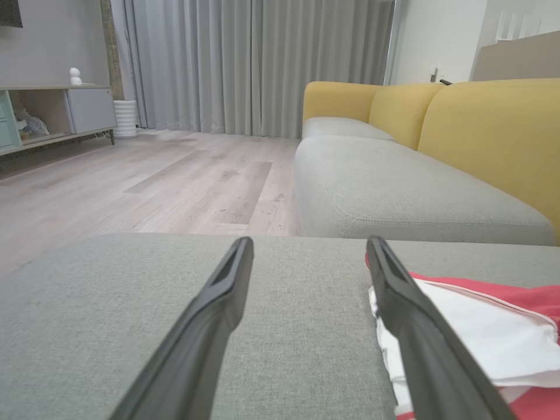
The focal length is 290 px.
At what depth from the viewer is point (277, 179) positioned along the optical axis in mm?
1937

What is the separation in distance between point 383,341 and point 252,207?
1286 millimetres

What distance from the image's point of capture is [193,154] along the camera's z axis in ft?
8.182

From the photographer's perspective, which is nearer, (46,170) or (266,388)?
(266,388)

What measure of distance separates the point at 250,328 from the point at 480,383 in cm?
20.1

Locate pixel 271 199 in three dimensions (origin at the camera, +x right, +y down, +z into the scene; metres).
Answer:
(-0.044, -0.055, 1.578)

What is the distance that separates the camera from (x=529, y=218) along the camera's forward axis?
23.49 inches

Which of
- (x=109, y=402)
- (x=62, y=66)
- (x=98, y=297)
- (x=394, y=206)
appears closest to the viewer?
(x=109, y=402)

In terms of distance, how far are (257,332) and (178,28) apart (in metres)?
3.825

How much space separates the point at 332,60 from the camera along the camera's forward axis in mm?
3258

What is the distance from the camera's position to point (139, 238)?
1.347 ft

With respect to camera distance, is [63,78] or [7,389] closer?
[7,389]

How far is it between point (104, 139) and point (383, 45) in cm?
309.0

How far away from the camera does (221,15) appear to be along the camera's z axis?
10.437 ft

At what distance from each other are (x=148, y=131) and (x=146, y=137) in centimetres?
41.6

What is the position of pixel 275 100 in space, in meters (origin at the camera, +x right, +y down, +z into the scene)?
(-0.046, -1.306, 3.457)

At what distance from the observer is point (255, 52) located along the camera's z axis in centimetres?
328.4

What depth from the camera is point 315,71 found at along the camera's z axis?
130.55 inches

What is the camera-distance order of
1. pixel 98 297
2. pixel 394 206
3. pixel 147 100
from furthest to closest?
pixel 147 100
pixel 394 206
pixel 98 297

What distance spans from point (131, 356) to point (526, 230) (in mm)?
758

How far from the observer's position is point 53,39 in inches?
92.80

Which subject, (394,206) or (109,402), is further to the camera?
(394,206)

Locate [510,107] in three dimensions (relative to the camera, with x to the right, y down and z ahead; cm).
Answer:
(74.2, -33.6, 84.9)
